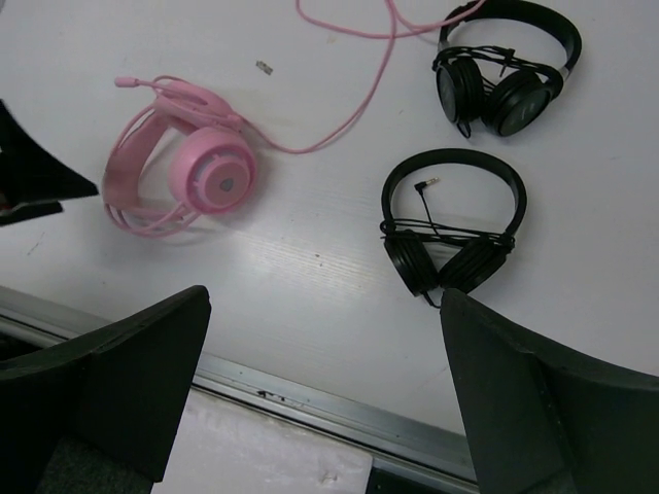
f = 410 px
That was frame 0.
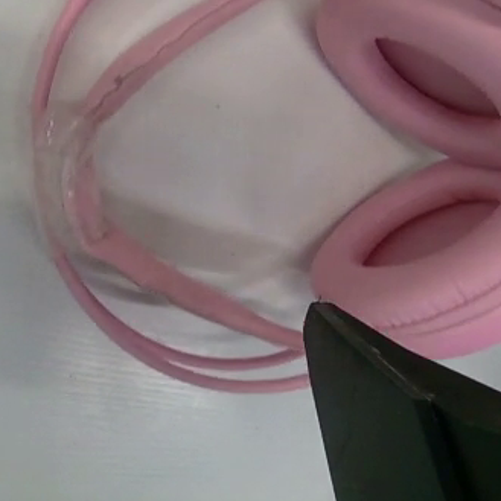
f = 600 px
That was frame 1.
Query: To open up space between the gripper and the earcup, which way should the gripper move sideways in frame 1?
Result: left
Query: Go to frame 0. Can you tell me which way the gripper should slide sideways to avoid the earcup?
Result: right
